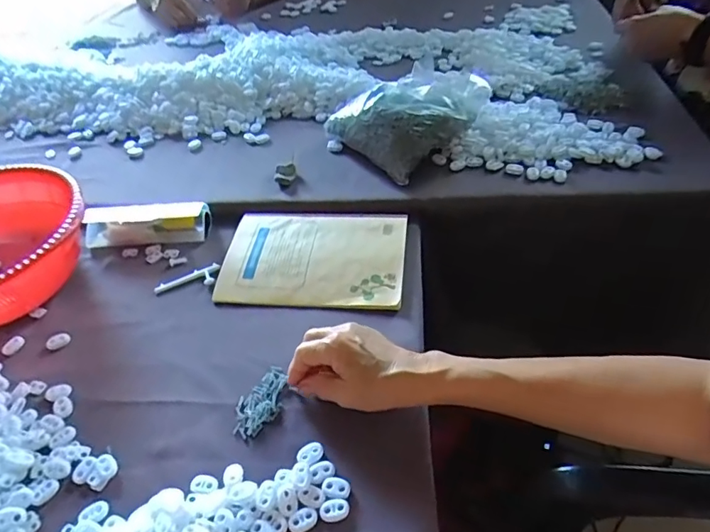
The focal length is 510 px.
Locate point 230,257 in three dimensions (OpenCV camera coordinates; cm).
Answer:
(-14.7, -1.0, 59.9)

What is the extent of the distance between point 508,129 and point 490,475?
2.002 ft

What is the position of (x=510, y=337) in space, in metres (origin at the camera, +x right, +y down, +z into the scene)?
(0.276, 0.127, 0.897)

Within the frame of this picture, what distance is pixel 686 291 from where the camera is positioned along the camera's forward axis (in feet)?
2.489

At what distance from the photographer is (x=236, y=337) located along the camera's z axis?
1.742 ft

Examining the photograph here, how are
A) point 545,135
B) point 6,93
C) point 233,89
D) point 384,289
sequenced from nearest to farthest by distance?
point 384,289
point 545,135
point 233,89
point 6,93

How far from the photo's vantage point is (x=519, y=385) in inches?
15.44

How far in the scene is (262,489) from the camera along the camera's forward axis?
40.1 cm

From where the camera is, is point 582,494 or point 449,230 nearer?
point 582,494

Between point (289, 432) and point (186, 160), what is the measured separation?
0.492 meters

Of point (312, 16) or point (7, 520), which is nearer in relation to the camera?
point (7, 520)

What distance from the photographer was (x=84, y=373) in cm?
51.6

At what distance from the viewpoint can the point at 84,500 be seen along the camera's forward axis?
41.8 cm

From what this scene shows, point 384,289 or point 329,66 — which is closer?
point 384,289

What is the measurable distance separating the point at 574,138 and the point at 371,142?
0.277m

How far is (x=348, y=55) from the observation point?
3.258 ft

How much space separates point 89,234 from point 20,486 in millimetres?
334

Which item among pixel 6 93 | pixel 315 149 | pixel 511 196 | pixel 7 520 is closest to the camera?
pixel 7 520

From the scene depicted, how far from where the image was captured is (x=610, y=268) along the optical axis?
743 mm

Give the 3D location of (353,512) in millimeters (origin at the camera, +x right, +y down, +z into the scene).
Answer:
(-1, 190, 390)

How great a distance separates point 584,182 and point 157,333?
0.537m

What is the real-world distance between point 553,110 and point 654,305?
0.345m

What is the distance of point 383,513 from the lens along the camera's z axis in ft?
1.269
